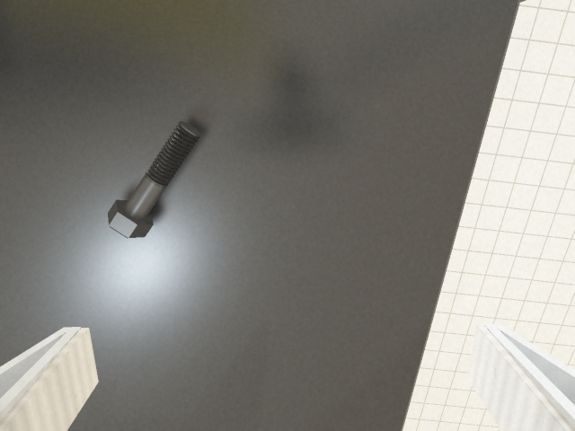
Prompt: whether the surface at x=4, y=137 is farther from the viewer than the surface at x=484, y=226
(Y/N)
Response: N

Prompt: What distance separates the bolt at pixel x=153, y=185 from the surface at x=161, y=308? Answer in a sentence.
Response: The Euclidean distance from the bolt at pixel x=153, y=185 to the surface at x=161, y=308 measures 7.9 cm.

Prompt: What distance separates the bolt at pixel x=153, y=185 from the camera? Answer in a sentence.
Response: The bolt at pixel x=153, y=185 appears at a camera distance of 18.3 cm.

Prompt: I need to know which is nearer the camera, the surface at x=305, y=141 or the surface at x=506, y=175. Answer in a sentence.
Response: Between the surface at x=305, y=141 and the surface at x=506, y=175, the one closer to the camera is the surface at x=305, y=141.

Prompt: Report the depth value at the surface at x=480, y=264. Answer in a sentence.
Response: The surface at x=480, y=264 lies at roughly 94.3 cm from the camera.

